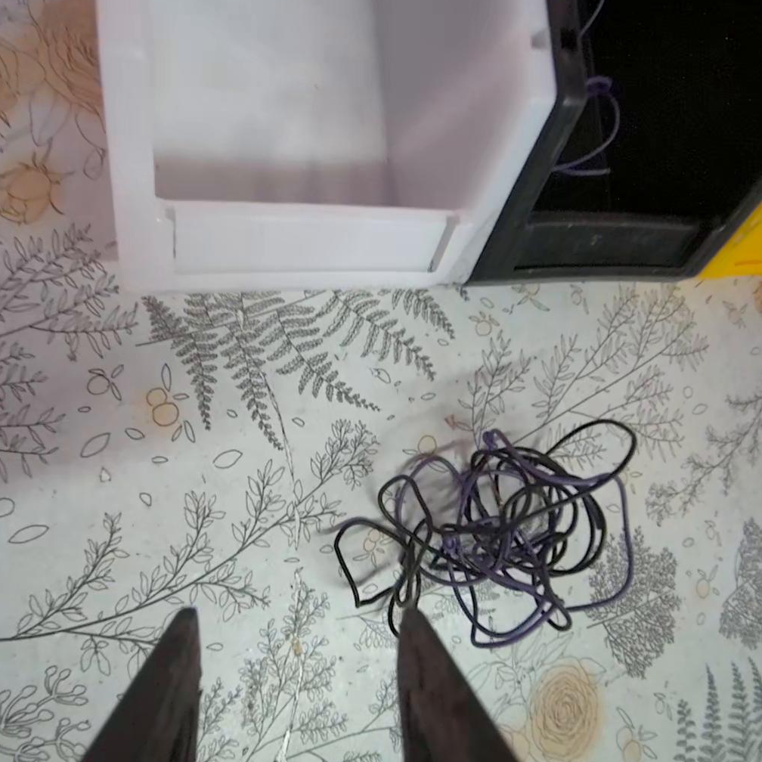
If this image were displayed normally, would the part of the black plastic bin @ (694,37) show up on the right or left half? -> right
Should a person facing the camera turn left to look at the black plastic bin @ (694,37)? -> yes
